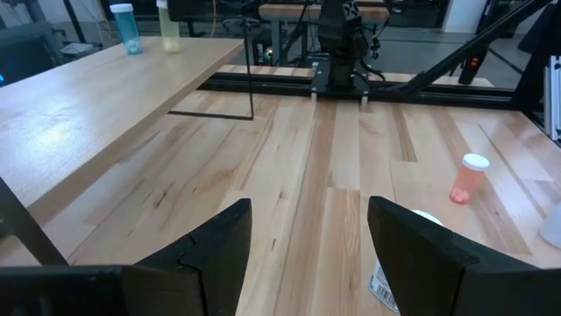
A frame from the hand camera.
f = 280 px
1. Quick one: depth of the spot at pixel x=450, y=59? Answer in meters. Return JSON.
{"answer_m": 0.543}
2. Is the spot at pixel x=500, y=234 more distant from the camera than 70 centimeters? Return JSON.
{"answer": false}
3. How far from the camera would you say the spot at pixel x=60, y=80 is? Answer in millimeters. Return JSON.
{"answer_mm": 316}
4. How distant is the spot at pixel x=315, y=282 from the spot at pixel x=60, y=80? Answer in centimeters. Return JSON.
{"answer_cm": 35.2}
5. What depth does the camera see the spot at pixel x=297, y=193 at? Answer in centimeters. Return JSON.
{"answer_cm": 37.7}
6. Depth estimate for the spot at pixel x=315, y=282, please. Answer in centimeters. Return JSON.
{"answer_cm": 27.3}
